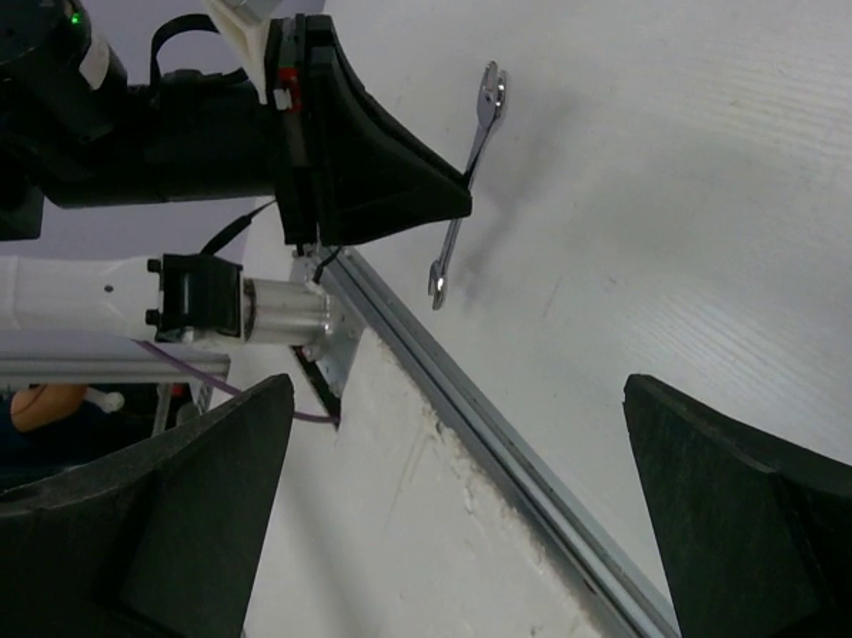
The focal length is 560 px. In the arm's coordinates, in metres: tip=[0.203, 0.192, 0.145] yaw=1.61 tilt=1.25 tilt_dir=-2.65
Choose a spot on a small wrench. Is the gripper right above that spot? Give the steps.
Small wrench: at (493, 92)
Going straight down, the gripper lands at: (748, 388)
Gap right in the picture ≈ -0.148 m
Gap up in the picture ≈ 0.205 m
Picture right, in the arm's axes = (cos(yaw), sin(yaw)) = (cos(1.61), sin(1.61)) = (-0.039, 0.999)
Picture up, in the arm's axes = (-sin(yaw), cos(yaw)) = (-0.999, -0.039)
Move = gap right × picture right + gap up × picture up = -0.148 × (-0.039, 0.999) + 0.205 × (-0.999, -0.039) = (-0.199, -0.156) m
Target = tip + move = (0.203, 0.192) + (-0.199, -0.156) = (0.004, 0.036) m
Distance to move = √((-0.199)² + (-0.156)²) = 0.253 m
Lined up (within 0.02 m)? 0.253 ≥ 0.02, so no
